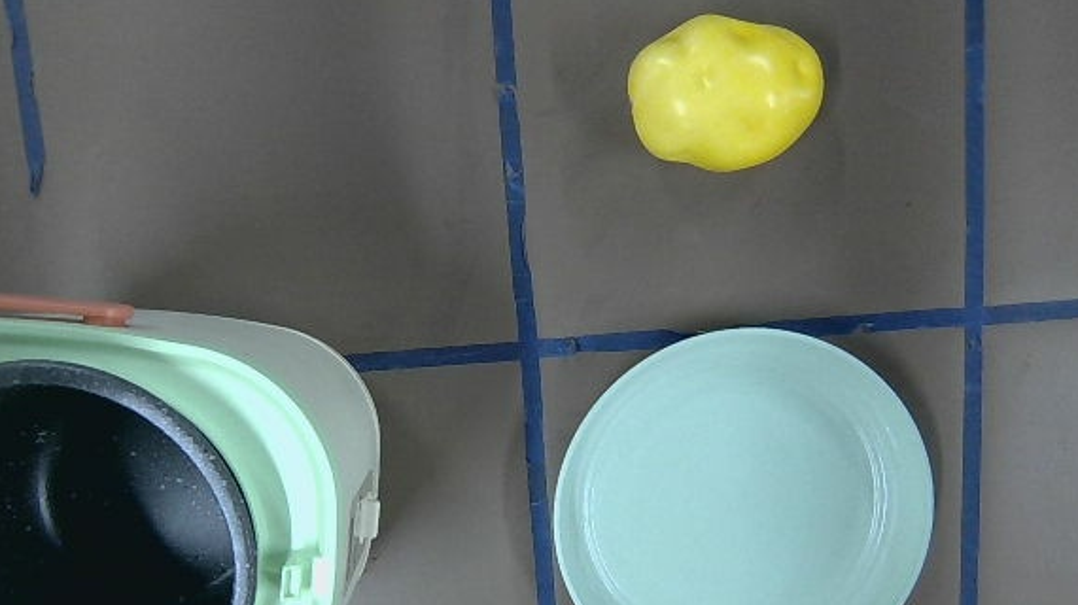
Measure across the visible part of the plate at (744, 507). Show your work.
Real span ≈ 20.4 cm
Edge pixels: (555, 512), (933, 512)
Apparent span = 933 − 555 = 378 px
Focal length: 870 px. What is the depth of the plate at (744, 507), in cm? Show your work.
Depth = focal length × real span ÷ apparent span = 870 × 20.4 ÷ 378 = 47.0 cm
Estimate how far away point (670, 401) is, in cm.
46.3
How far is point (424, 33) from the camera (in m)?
0.442
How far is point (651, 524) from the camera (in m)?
0.477
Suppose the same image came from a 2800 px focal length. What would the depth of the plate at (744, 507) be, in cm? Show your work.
Depth = focal length × real span ÷ apparent span = 2800 × 20.4 ÷ 378 = 151.1 cm
